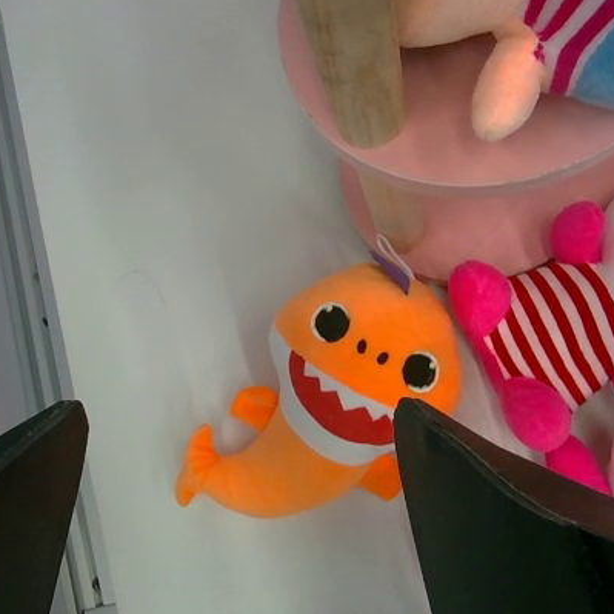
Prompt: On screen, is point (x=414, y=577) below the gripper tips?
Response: Yes.

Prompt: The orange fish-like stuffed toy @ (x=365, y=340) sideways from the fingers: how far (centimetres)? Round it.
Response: Roughly 7 centimetres right.

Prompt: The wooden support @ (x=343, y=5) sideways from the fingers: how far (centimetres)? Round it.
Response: Roughly 3 centimetres right.

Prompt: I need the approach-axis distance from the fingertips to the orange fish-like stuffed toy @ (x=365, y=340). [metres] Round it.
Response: About 0.14 metres along the axis.

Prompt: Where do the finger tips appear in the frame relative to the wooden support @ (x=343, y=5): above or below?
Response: In the frame, the finger tips are below the wooden support @ (x=343, y=5).

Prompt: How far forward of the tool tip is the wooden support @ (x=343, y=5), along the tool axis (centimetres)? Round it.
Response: About 10 centimetres.

